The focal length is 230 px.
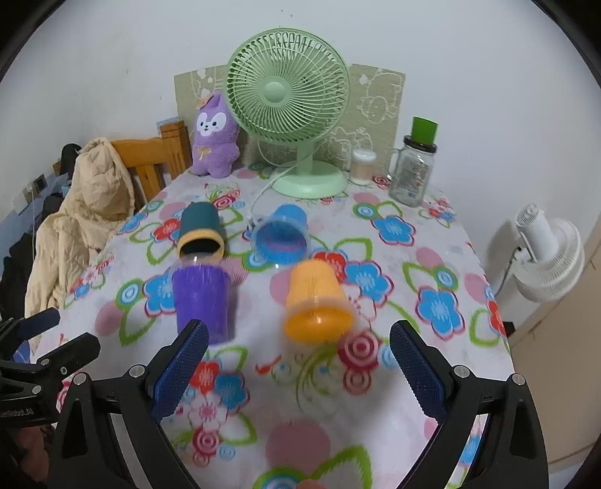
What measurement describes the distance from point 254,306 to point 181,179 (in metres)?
0.454

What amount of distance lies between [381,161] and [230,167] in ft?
1.247

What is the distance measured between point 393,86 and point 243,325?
56.8cm

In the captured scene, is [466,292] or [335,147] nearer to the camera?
[466,292]

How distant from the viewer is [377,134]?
48.5 cm

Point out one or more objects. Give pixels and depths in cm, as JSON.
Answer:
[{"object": "purple cup", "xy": [202, 301], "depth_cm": 20.7}, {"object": "purple plush toy", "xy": [213, 138], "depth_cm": 46.6}, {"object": "small white container", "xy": [361, 166], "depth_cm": 47.7}, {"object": "blue cup", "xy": [281, 235], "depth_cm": 35.4}, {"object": "green lid", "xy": [424, 131], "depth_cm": 34.7}, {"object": "orange cup", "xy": [316, 301], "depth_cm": 19.5}]

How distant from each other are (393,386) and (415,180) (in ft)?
1.248

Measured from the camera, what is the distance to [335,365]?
21.9 centimetres

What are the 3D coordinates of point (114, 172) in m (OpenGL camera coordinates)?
(-0.634, 0.293, -0.569)

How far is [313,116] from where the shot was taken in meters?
0.314

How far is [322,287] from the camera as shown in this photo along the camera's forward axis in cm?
21.1

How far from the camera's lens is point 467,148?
0.440m

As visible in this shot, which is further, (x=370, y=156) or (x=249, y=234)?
(x=370, y=156)

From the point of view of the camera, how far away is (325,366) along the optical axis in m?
0.219

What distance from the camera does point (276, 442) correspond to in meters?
0.161

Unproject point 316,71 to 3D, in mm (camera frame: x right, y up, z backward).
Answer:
(27, 274, -259)

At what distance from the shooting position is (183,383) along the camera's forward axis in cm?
7.9

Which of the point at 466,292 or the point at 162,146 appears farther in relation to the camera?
the point at 162,146
